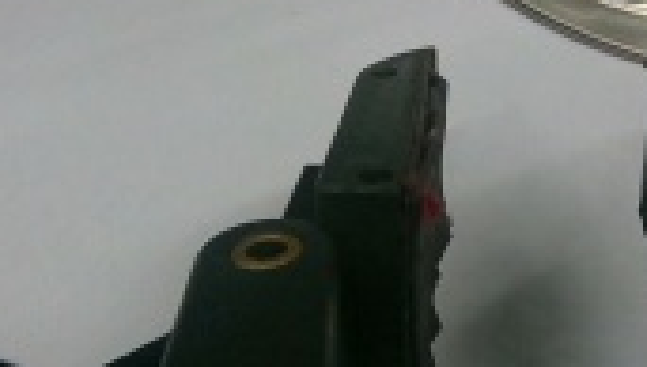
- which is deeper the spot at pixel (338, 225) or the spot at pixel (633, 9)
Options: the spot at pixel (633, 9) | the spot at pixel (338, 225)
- the spot at pixel (633, 9)
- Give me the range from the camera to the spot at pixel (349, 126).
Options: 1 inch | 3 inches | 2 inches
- 3 inches
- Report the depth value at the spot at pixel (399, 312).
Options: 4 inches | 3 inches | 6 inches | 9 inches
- 3 inches
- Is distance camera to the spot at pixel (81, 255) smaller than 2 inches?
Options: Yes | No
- No
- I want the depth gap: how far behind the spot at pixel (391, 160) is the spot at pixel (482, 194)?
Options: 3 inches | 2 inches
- 2 inches
